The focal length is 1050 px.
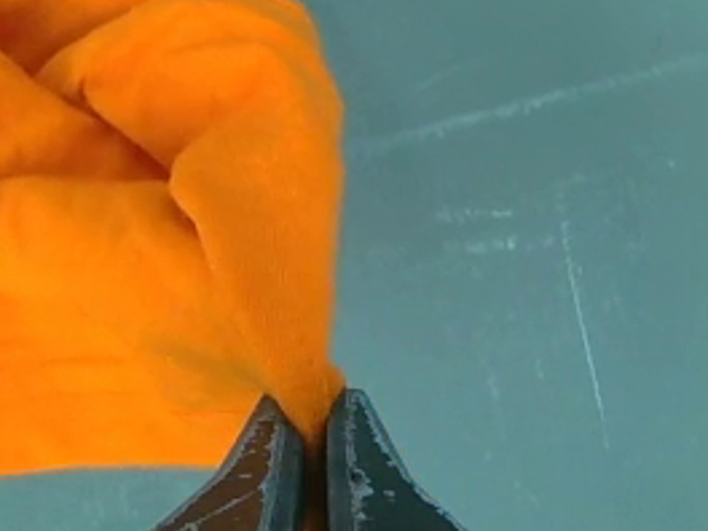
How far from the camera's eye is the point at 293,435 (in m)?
0.124

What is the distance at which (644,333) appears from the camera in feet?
0.920

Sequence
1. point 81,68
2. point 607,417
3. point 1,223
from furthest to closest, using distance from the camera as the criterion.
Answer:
point 607,417, point 81,68, point 1,223

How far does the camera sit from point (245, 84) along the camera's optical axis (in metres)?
0.209

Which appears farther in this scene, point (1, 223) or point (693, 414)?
point (693, 414)

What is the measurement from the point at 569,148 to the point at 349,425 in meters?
0.168

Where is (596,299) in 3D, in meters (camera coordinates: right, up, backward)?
(0.064, -0.009, -0.279)

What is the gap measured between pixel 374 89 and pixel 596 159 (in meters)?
0.061

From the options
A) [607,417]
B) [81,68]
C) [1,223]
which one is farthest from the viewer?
[607,417]

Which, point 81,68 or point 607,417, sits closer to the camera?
point 81,68

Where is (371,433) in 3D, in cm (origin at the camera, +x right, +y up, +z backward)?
(0.2, -2.0, -12.6)

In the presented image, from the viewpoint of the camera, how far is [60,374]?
208 millimetres

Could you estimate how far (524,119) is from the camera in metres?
0.275

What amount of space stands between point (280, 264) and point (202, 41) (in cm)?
7.7

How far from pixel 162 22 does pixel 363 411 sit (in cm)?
12.0

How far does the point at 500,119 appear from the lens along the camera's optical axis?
0.902 feet

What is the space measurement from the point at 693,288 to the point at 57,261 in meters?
0.170

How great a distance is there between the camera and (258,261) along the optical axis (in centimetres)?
15.9

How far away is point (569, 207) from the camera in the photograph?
0.910ft

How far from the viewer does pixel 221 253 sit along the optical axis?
0.527ft

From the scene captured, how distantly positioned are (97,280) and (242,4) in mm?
72

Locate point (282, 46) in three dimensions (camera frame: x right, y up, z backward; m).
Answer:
(-0.014, 0.044, -0.214)

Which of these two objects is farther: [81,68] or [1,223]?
[81,68]
